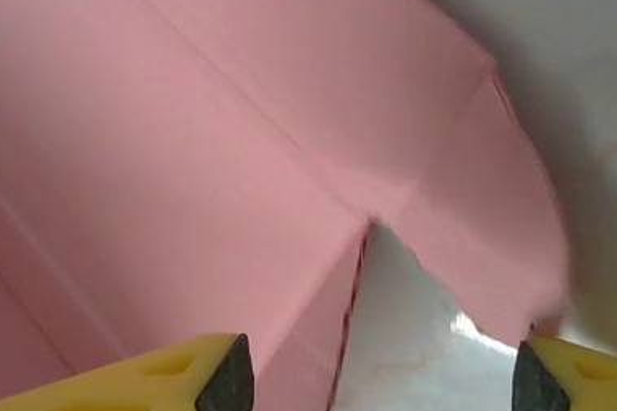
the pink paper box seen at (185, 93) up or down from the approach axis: up
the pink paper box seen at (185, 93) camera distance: 13 cm
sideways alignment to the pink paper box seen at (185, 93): left by 4 cm
